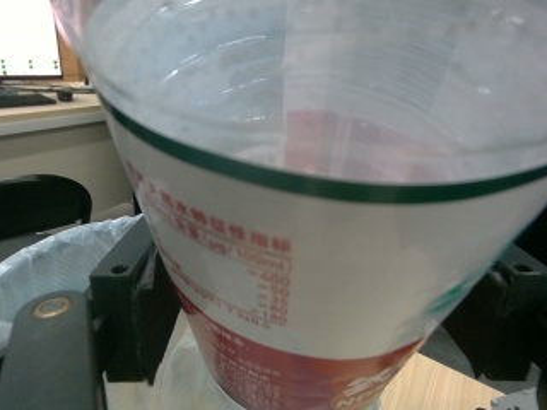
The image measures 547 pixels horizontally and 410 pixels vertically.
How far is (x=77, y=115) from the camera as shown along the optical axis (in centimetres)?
148.9

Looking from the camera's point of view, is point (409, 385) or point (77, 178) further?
point (77, 178)

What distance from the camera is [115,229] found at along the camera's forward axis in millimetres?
299

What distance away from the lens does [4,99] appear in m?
1.38

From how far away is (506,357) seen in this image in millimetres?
76

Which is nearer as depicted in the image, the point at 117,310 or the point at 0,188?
the point at 117,310

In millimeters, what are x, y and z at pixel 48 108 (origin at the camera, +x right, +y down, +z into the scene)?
(-884, -380, 1434)

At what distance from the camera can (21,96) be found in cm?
144.2

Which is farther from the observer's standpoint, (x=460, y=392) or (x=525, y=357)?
(x=460, y=392)

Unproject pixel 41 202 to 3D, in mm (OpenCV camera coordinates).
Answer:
(-503, -6, 791)

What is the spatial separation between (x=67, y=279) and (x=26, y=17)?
1620 mm

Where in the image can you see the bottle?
(332, 212)

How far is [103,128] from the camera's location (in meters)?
1.63

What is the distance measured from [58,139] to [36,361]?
5.447 feet

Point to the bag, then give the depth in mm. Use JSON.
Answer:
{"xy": [5, 289], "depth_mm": 227}

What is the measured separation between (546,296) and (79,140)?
1.74 meters

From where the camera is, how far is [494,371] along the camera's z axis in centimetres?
7.8

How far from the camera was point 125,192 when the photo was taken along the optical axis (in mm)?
1831
